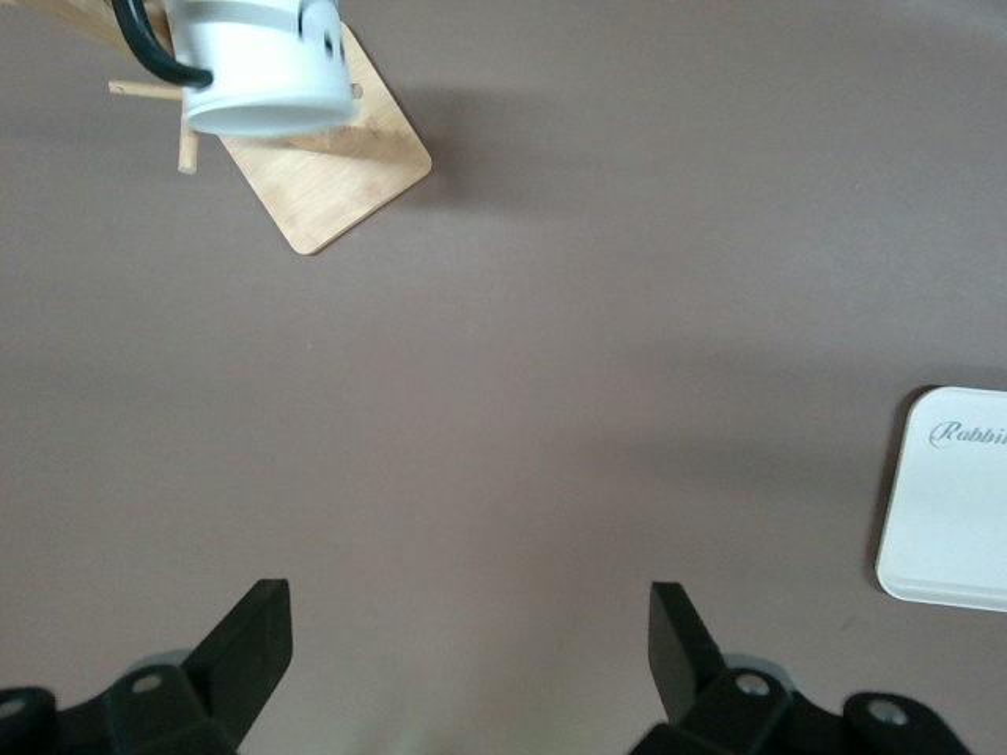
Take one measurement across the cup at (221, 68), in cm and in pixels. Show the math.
Actual span ~ 9.1 cm
Edges: (147, 68), (346, 68)
Span in the image = 346 - 147 = 199 px
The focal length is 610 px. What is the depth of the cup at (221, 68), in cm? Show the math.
Distance = focal length * actual span / span in the image = 610 * 9.1 / 199 = 27.9 cm
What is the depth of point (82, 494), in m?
0.661
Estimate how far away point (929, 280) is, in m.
0.568
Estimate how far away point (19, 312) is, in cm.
63.1
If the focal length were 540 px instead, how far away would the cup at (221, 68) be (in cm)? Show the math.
Distance = focal length * actual span / span in the image = 540 * 9.1 / 199 = 24.7 cm
